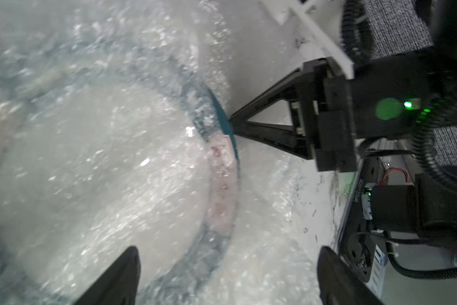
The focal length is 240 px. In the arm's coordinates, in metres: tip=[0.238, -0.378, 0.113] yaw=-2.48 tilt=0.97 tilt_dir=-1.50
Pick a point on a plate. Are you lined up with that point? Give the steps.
Plate: pixel (223, 171)
Spot straight below the gripper: (139, 231)
Gap right in the picture ≈ 0.068 m
Gap up in the picture ≈ 0.041 m
Picture right, in the arm's axes = (cos(yaw), sin(yaw)) = (cos(-2.48), sin(-2.48)) = (-0.789, -0.614)
Picture up, in the arm's axes = (-sin(yaw), cos(yaw)) = (0.614, -0.789)
Move = gap right × picture right + gap up × picture up = 0.068 × (-0.789, -0.614) + 0.041 × (0.614, -0.789) = (-0.028, -0.074) m
Target = tip + move = (0.238, -0.378) + (-0.028, -0.074) = (0.210, -0.452) m
Length of the move = √((-0.028)² + (-0.074)²) = 0.079 m
Lined up (within 0.02 m)? 0.079 ≥ 0.02, so no
